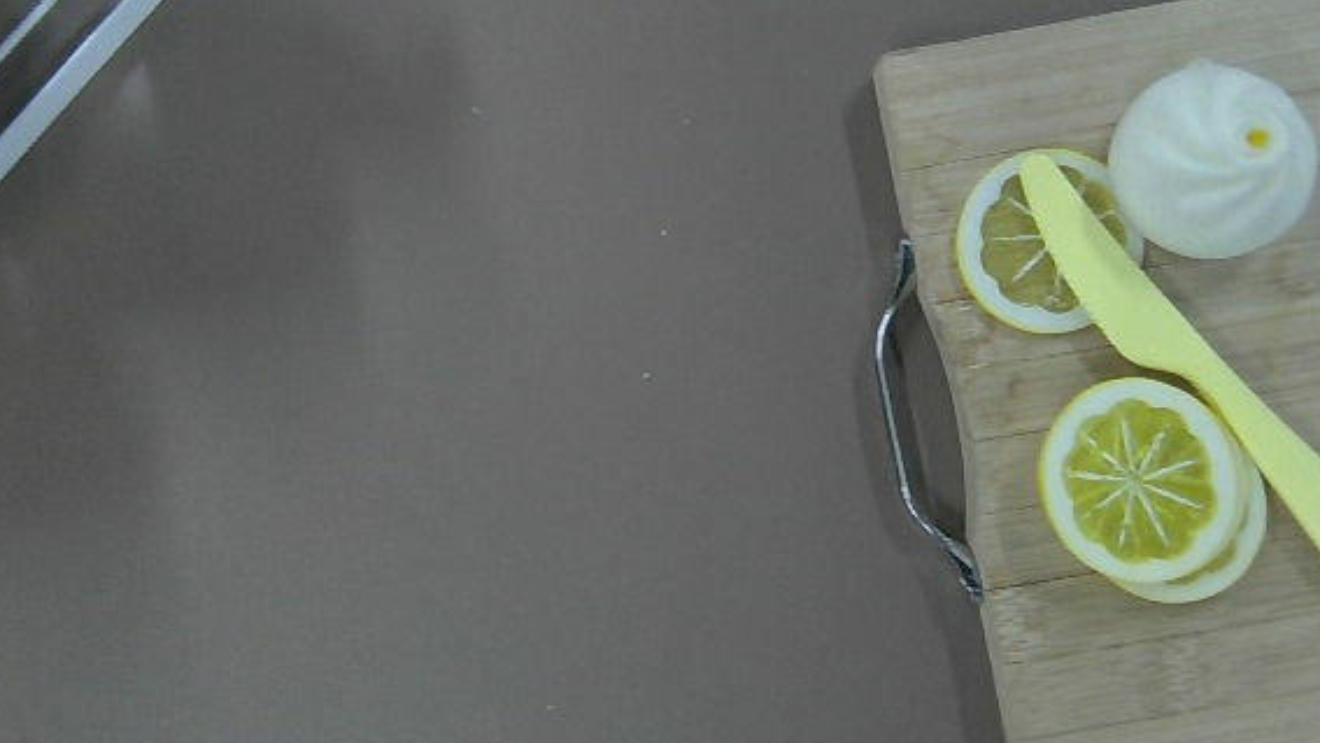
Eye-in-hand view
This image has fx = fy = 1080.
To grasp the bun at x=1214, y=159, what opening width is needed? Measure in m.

0.058m

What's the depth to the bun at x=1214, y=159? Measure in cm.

31.1cm

